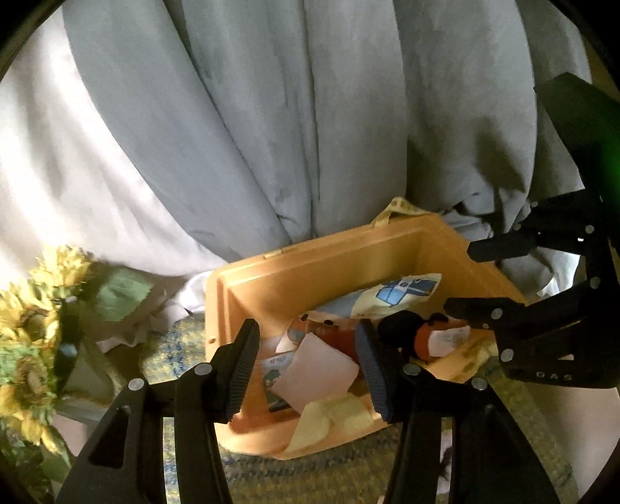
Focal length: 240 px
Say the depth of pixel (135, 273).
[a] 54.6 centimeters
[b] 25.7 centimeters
[b]
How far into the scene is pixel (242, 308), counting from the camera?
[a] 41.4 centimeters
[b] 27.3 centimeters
[b]
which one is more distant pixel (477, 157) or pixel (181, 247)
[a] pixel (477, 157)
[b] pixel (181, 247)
[b]
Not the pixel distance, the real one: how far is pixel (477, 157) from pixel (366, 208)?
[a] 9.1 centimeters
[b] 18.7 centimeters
[b]
